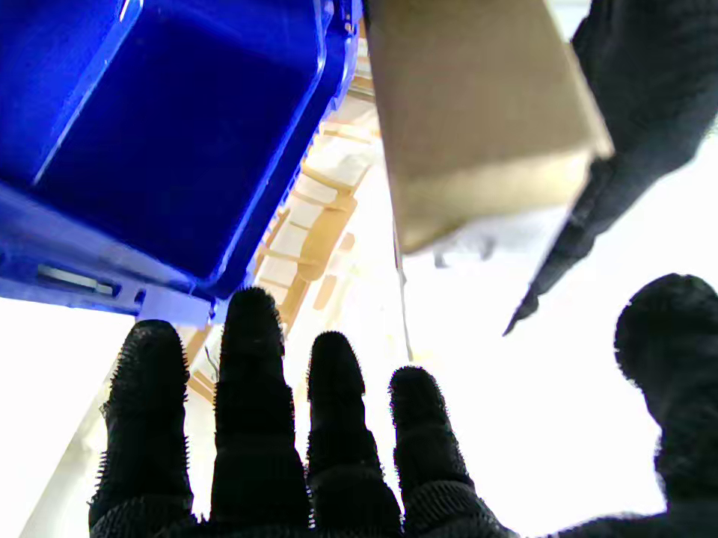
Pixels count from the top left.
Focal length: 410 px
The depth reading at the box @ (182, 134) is twenty-six centimetres.
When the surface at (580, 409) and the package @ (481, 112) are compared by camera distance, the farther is the surface at (580, 409).
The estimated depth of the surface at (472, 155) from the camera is seven centimetres.
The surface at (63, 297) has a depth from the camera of eleven centimetres.
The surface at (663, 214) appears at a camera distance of seventy-one centimetres.
